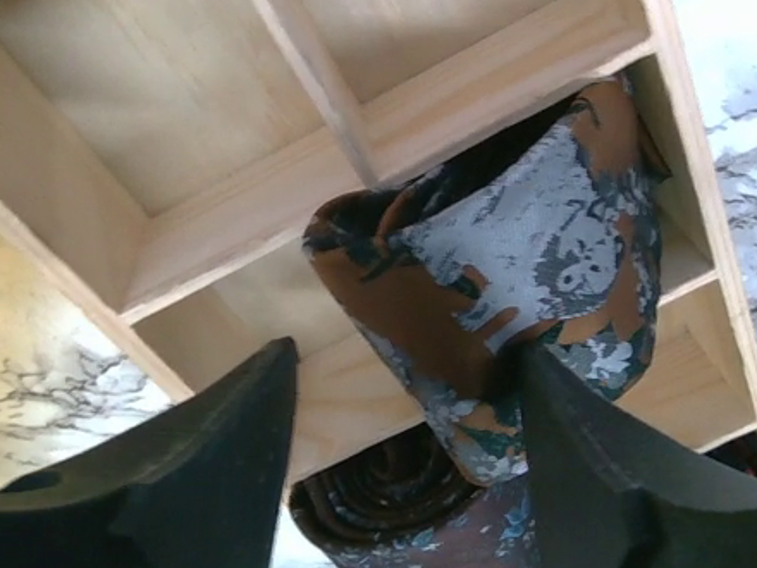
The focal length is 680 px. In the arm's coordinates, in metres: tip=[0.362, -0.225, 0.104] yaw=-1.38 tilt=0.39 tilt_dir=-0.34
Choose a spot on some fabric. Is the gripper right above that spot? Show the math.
Fabric: at (460, 262)
Going straight down, the gripper lands at: (407, 355)
Gap right in the picture: about 0.011 m
Gap up in the picture: about 0.024 m
Picture right, in the arm's axes = (cos(yaw), sin(yaw)) = (cos(-1.38), sin(-1.38)) = (0.190, -0.982)
Picture up, in the arm's axes = (-sin(yaw), cos(yaw)) = (0.982, 0.190)
Move = gap right * picture right + gap up * picture up = 0.011 * (0.190, -0.982) + 0.024 * (0.982, 0.190) = (0.026, -0.006) m
Target = tip + move = (0.362, -0.225) + (0.026, -0.006) = (0.388, -0.231) m
Length of the move = sqrt(0.026^2 + (-0.006)^2) = 0.027 m
Lined up (within 0.02 m)? 0.027 >= 0.02, so no
